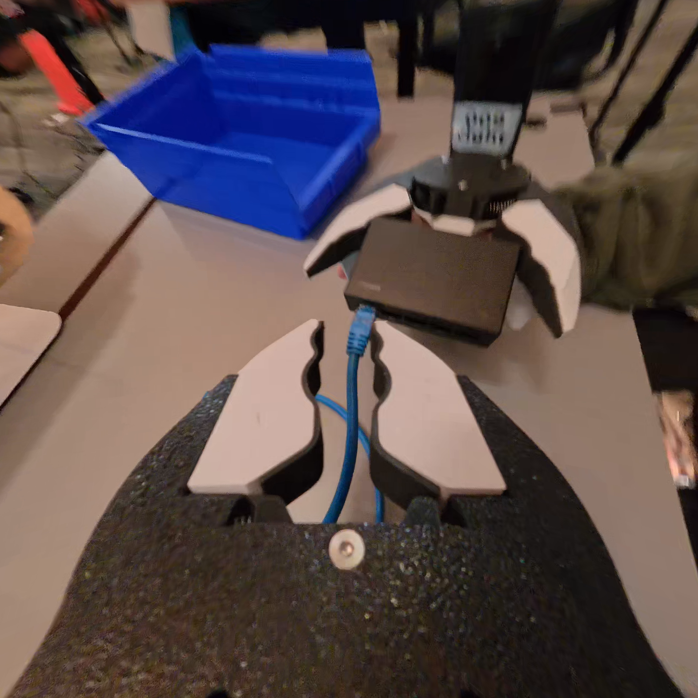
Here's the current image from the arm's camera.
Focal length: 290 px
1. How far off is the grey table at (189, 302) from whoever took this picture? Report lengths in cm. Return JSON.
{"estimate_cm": 33.2}
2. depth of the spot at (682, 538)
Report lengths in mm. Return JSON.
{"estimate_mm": 187}
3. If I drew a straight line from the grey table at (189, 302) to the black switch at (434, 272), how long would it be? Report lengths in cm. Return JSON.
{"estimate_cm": 28.9}
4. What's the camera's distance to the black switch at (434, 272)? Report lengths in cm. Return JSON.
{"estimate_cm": 15.2}
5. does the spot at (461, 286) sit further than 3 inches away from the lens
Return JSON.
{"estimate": true}
